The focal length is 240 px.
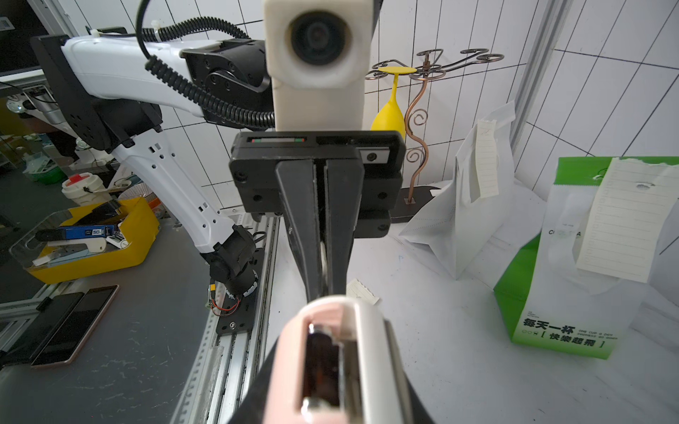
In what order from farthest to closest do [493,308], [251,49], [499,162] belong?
[499,162] > [493,308] > [251,49]

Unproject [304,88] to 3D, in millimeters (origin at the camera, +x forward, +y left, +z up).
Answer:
(91, 10, 44)

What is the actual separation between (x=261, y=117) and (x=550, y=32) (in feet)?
2.410

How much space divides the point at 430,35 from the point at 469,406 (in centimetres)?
67.2

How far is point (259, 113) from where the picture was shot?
20.0 centimetres

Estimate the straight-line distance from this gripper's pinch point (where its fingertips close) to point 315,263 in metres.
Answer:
0.032

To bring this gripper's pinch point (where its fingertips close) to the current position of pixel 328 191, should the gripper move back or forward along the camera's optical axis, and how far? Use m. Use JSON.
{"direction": "forward", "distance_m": 0.024}

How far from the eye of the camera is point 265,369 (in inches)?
2.54

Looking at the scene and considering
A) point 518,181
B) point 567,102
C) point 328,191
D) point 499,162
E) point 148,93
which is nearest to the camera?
point 328,191

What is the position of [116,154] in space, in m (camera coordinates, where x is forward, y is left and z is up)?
(0.336, 0.302, 0.076)

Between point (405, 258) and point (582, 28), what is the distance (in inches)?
22.83

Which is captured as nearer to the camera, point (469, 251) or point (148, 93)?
point (148, 93)

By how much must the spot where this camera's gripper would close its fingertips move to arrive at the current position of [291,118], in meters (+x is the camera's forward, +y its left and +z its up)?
(0.039, 0.022, 0.100)

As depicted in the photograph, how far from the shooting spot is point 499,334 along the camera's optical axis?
0.395 metres

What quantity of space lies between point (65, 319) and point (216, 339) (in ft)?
1.204

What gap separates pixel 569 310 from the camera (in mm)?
327

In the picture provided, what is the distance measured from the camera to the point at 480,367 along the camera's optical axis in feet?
1.194

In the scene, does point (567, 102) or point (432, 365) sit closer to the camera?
point (432, 365)

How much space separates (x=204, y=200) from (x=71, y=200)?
0.637m

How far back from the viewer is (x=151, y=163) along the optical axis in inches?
13.66

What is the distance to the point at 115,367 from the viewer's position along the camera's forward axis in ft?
1.417

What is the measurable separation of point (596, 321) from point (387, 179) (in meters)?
0.400

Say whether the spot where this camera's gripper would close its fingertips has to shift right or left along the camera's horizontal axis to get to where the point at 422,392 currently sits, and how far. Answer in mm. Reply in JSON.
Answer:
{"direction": "right", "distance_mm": 137}

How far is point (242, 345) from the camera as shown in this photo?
43.4cm

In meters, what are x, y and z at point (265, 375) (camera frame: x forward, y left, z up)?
(0.063, 0.017, -0.040)

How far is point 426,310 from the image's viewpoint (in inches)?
17.34

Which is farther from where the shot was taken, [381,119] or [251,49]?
[381,119]
